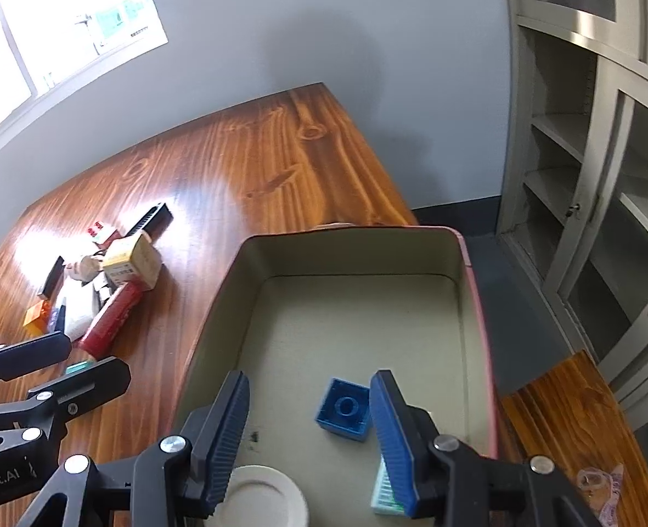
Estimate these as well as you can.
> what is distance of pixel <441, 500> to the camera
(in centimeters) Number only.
6.0
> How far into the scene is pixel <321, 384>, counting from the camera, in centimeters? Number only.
23.5
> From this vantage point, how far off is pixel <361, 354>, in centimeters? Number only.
24.6
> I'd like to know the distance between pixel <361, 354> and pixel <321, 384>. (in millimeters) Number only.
38
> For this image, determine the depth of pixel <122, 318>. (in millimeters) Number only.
303
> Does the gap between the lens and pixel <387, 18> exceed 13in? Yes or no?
yes
